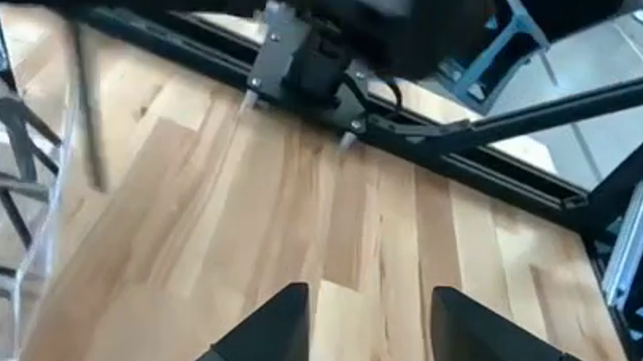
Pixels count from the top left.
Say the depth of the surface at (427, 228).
It's 49.5 cm away.
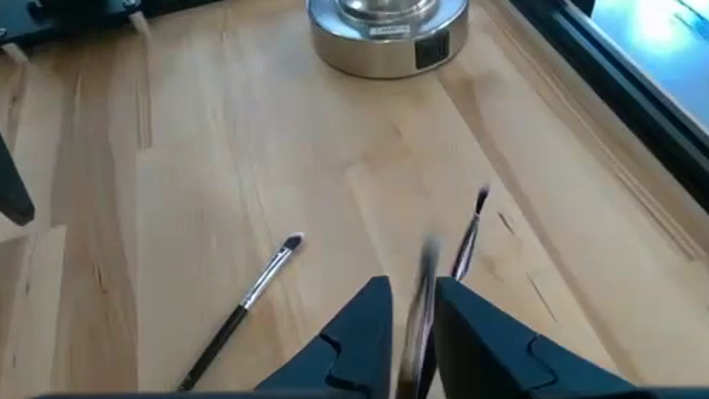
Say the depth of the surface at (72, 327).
It's 25.0 cm away.
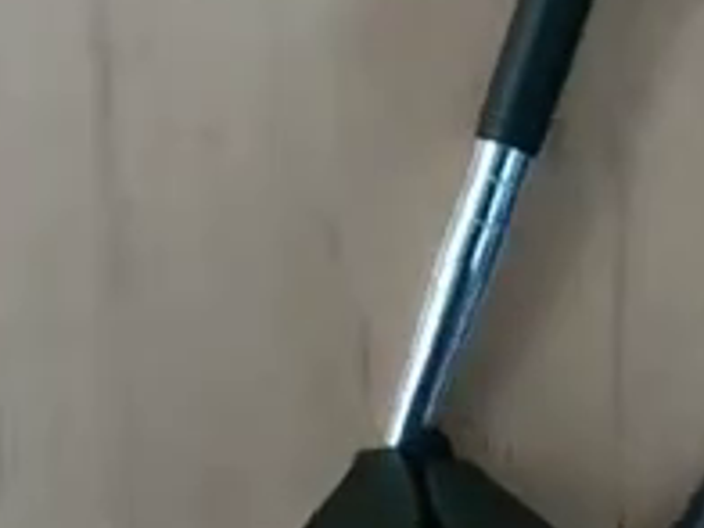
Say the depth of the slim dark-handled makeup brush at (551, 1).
It's 9.1 cm away.
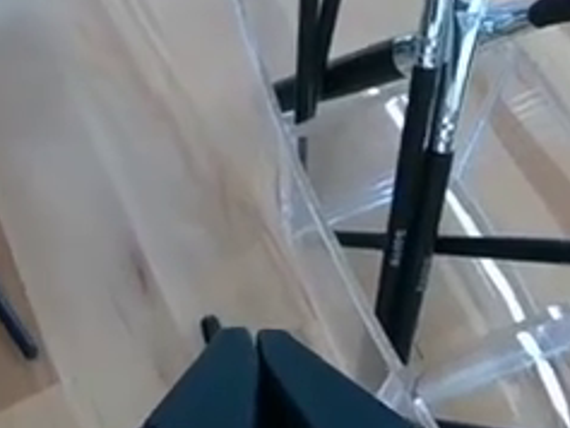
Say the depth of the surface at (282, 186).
It's 28.2 cm away.
